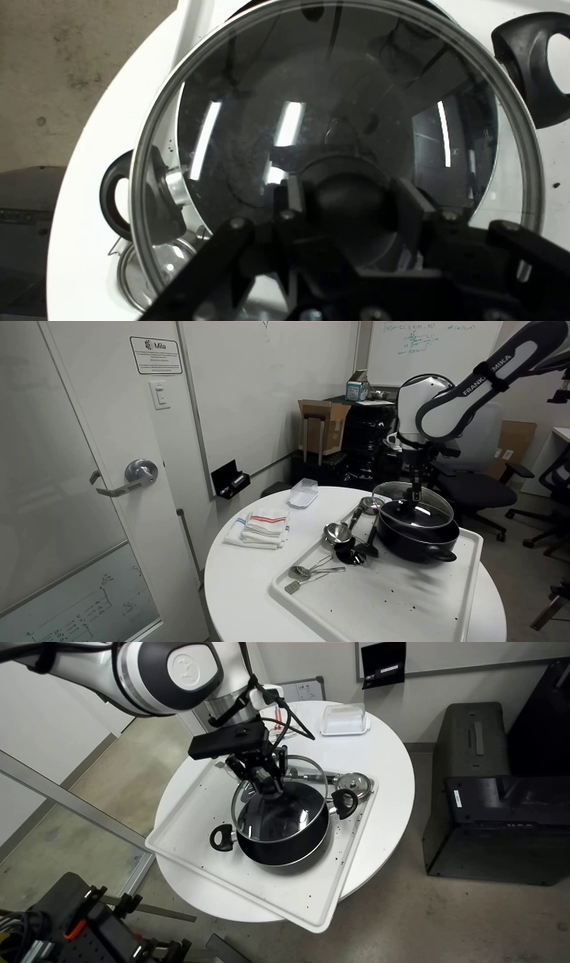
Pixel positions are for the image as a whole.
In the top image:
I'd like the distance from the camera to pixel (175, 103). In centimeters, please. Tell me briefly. The range from the camera to pixel (175, 103) is 21.0cm.
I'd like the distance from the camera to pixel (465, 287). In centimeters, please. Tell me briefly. The range from the camera to pixel (465, 287) is 8.3cm.
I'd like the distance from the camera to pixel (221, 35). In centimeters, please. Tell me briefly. The range from the camera to pixel (221, 35) is 20.2cm.
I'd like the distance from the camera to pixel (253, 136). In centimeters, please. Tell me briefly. The range from the camera to pixel (253, 136) is 21.1cm.
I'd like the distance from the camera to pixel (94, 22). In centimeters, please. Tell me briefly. The range from the camera to pixel (94, 22) is 118.6cm.
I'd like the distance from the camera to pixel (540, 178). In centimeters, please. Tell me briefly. The range from the camera to pixel (540, 178) is 20.0cm.
